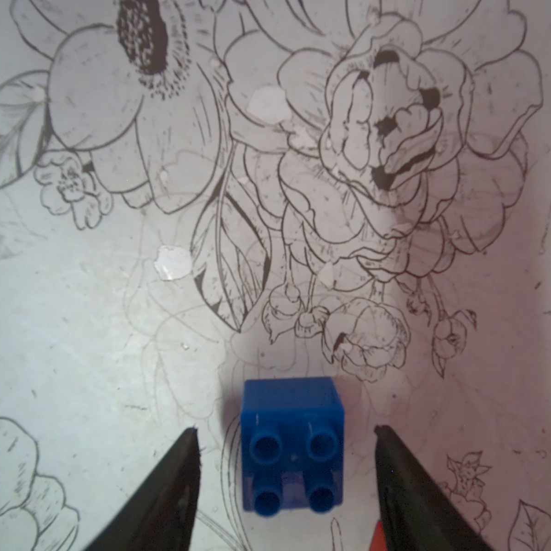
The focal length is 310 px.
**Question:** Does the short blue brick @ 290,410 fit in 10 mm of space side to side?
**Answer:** no

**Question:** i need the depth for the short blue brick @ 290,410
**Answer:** 91 mm

